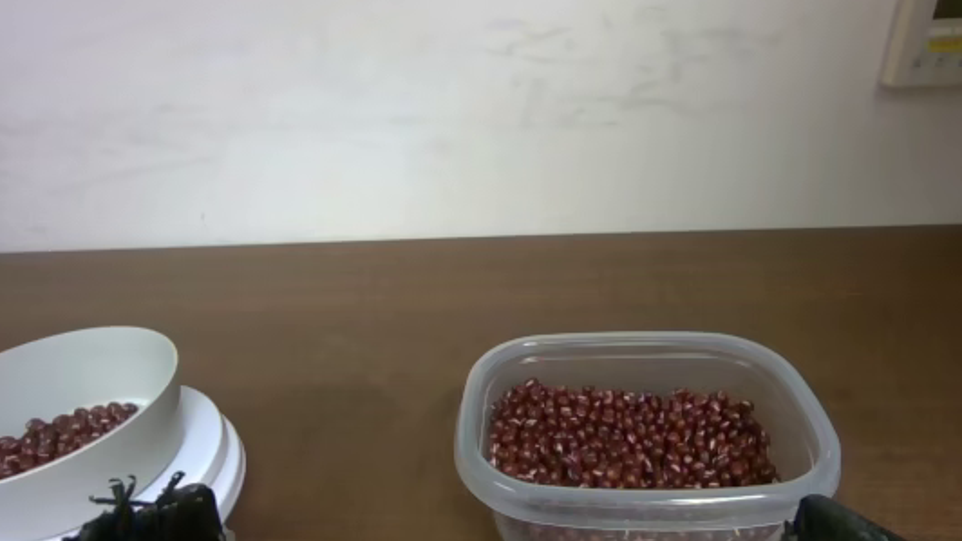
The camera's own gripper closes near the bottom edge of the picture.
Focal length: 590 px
(1) Sideways move to line up with the bowl near <87, 368>, please. Use inches. Reply in plain English.
Solution: 9.3 inches to the left, more or less.
